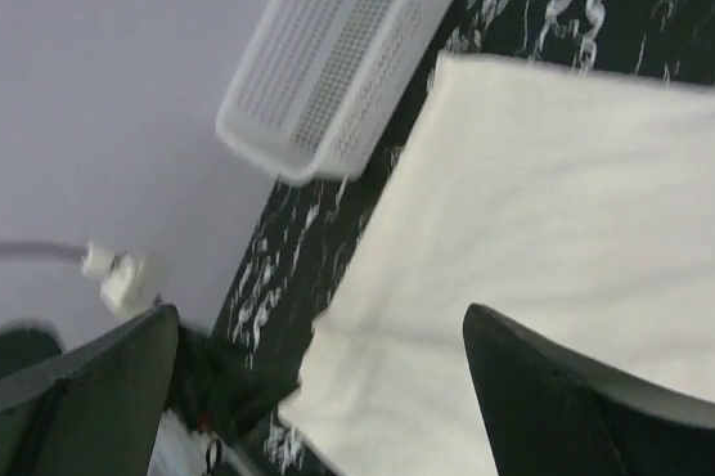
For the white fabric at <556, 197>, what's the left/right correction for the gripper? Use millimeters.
Right 212 millimeters
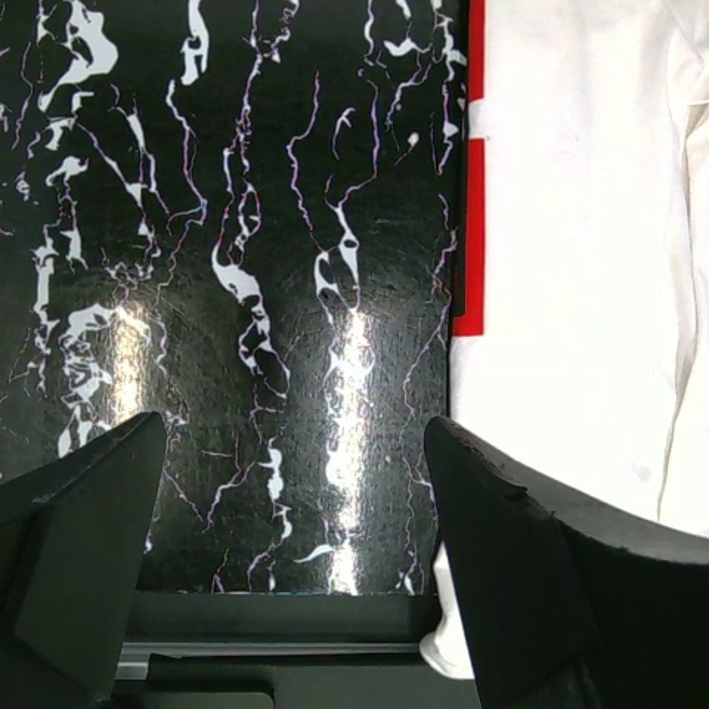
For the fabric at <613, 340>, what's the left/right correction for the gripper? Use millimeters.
Right 178 millimeters
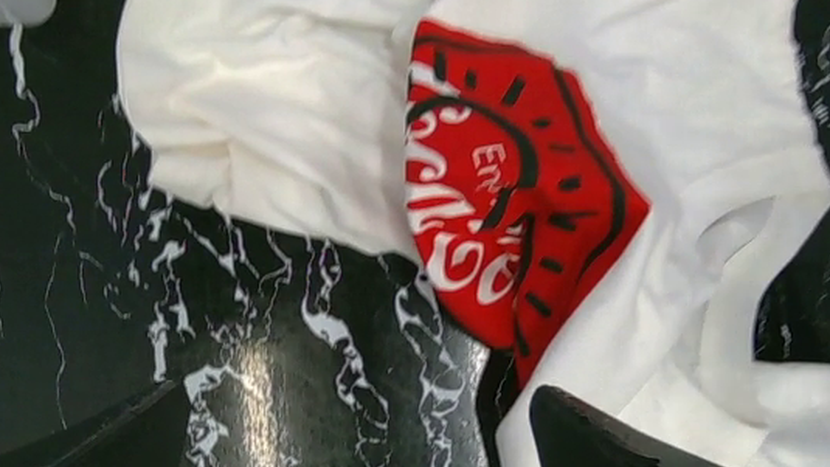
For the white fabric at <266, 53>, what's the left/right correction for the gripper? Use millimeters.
Left 57 millimeters
